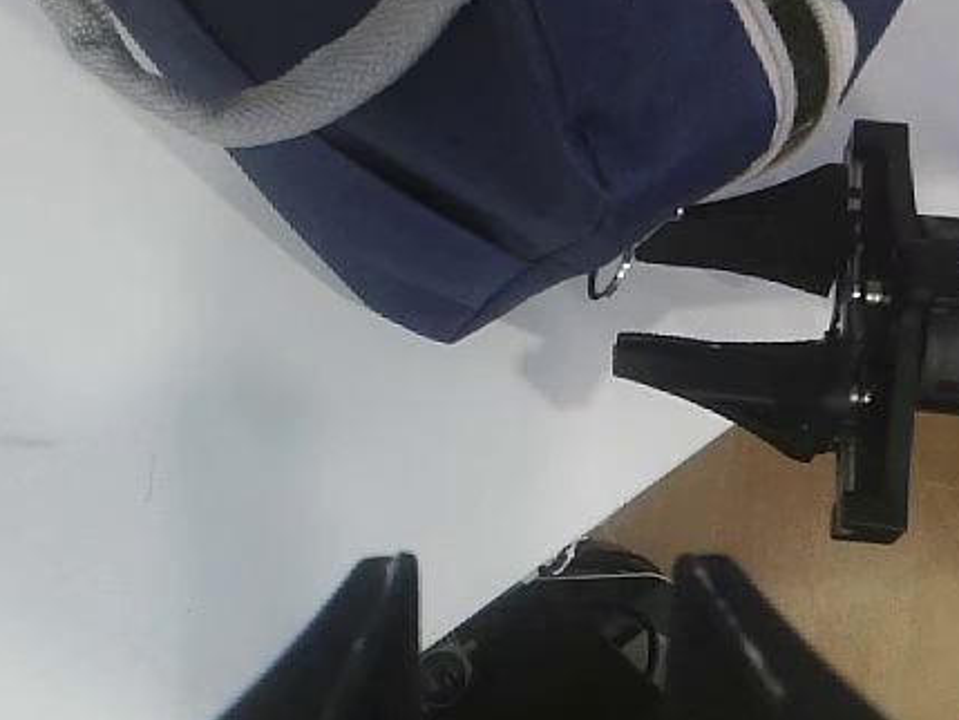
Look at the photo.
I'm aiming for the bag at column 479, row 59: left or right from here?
The lateral correction needed for the bag at column 479, row 59 is to the left.
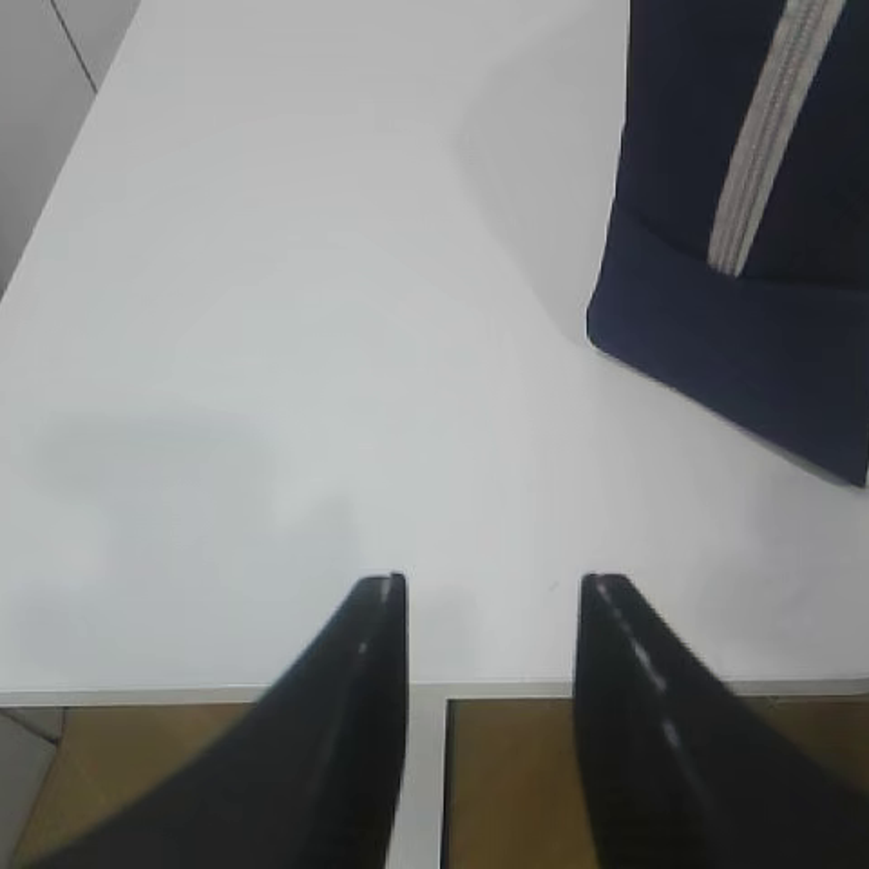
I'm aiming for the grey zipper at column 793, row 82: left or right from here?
The lateral correction needed for the grey zipper at column 793, row 82 is to the right.
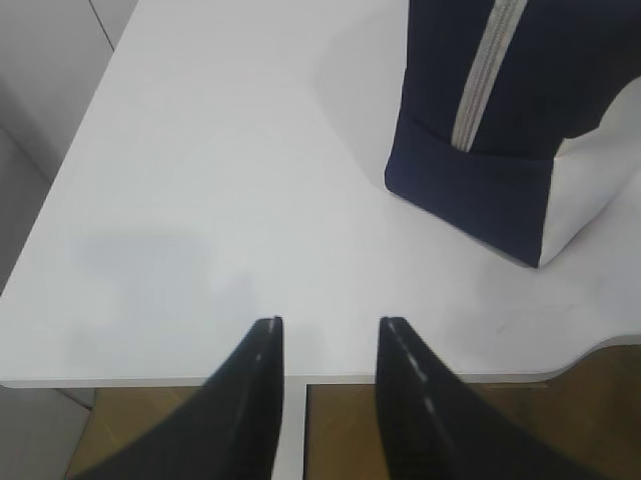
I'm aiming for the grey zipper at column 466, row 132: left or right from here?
The lateral correction needed for the grey zipper at column 466, row 132 is to the right.
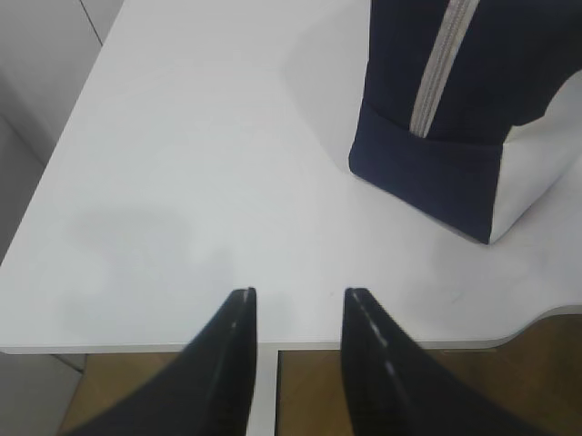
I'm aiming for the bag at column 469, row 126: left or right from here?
The lateral correction needed for the bag at column 469, row 126 is to the right.
